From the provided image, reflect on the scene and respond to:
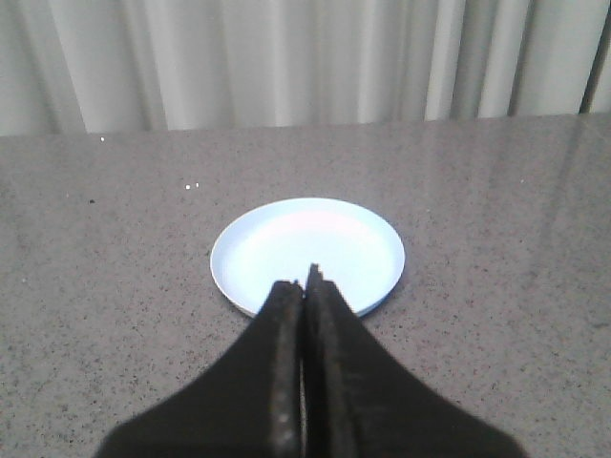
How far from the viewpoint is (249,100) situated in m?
0.735

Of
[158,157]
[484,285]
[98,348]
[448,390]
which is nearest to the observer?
[448,390]

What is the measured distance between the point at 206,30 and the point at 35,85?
292 mm

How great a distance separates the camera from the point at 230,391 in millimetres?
69

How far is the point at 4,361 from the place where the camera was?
37.9 cm

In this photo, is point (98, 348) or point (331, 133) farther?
point (331, 133)

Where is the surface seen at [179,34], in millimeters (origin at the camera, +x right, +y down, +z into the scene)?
(-180, -245, 666)

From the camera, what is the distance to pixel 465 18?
2.222ft

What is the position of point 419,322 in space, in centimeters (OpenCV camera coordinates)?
(9.5, 9.6, 39.4)

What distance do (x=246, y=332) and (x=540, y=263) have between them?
0.426 metres

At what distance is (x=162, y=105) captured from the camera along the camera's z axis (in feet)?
2.424

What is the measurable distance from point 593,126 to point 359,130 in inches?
13.37

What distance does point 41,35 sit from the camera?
2.260 ft

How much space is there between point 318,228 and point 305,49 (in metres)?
0.311

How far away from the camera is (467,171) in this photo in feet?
1.961

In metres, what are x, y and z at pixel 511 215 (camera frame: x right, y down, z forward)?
(0.224, 0.008, 0.515)

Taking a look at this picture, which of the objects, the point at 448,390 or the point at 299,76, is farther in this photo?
the point at 299,76

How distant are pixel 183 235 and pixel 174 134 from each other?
10.82 inches

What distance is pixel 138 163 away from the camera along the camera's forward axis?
654 millimetres

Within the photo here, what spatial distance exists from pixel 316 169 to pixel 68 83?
414 mm

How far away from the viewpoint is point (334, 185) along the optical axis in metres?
0.584

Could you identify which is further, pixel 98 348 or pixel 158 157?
pixel 158 157

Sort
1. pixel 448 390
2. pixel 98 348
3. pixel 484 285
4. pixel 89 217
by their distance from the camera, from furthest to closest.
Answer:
pixel 89 217
pixel 484 285
pixel 98 348
pixel 448 390
